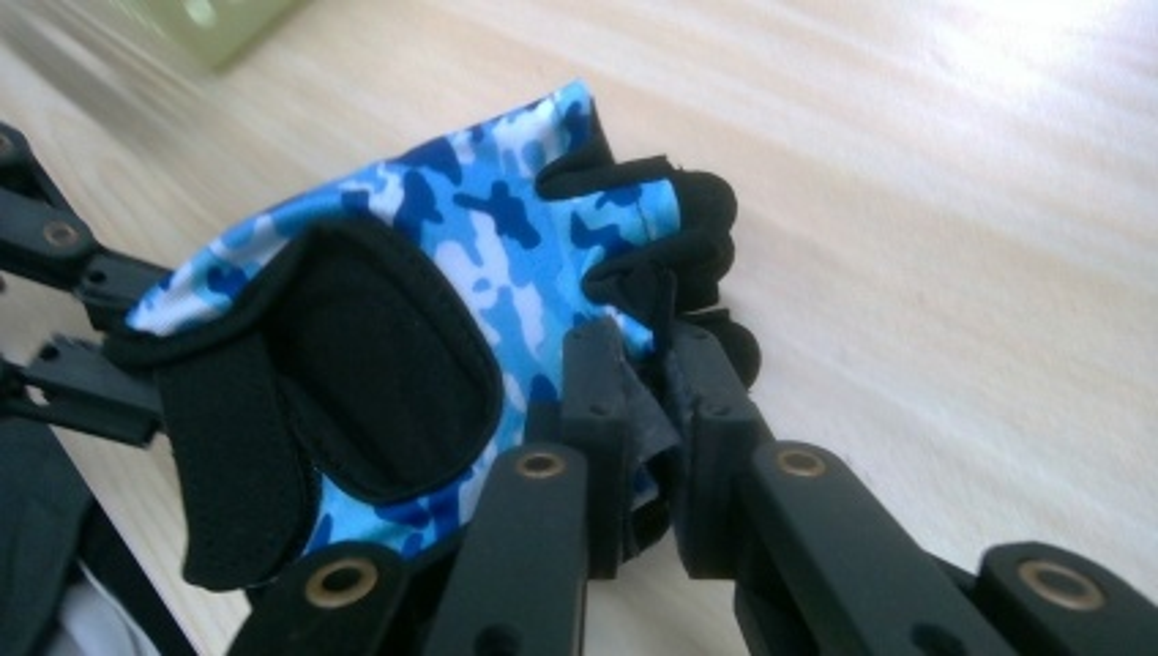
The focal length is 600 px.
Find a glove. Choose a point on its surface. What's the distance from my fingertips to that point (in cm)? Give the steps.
Where the fingertips would meet: at (624, 362), depth ≈ 11.2 cm
Glove: at (348, 337), depth ≈ 9.2 cm
Ahead = object depth - fingertip depth = 9.2 - 11.2 = -2.0 cm
Right of the fingertips ≈ -4.4 cm
Down from the fingertips ≈ -0.5 cm
Total distance = √(ahead² + right² + down²) = √((-2.0)² + (-4.4)² + (-0.5)²) = 4.9 cm
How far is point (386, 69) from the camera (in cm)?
21.5
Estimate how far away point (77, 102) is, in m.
0.252
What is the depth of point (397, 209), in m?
0.092
